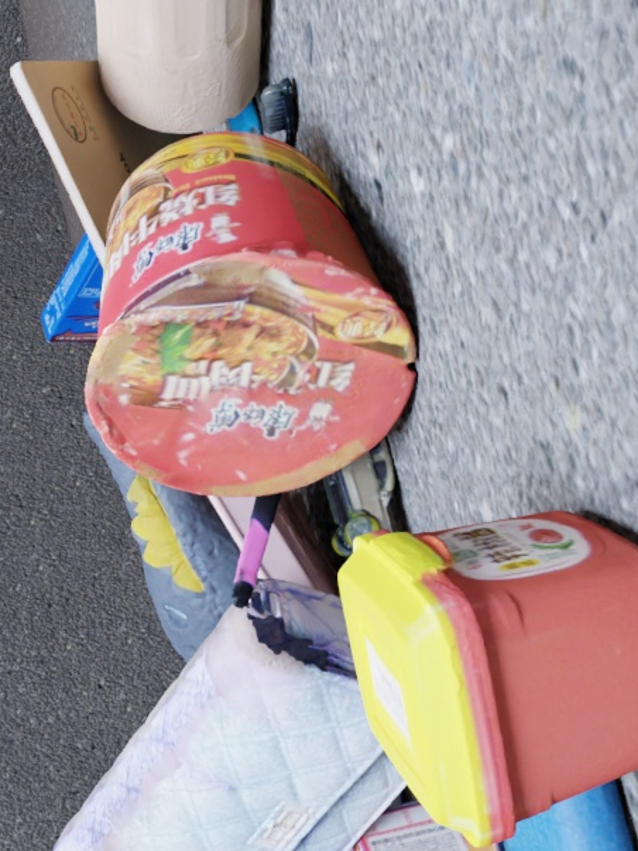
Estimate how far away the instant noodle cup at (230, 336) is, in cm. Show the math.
Opposite edges: (249, 133), (249, 496)
Real size ≈ 15.9 cm
Size in pixels = 496 - 133 = 363 px
Focal length ≈ 1300 px
Depth = focal length · real size / size in pixels = 1300 · 15.9 / 363 = 56.9 cm
